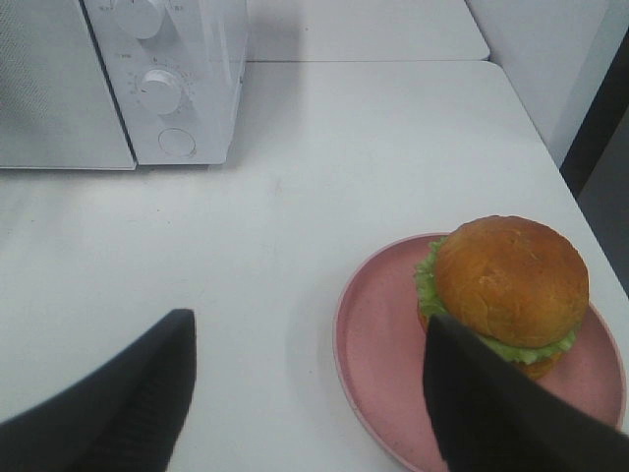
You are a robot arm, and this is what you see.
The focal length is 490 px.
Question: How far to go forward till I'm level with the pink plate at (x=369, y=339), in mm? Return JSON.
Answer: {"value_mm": 205}

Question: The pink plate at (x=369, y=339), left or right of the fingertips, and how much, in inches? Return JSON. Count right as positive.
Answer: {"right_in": 1.7}

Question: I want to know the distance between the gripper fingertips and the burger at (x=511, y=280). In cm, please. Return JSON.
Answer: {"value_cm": 21.6}

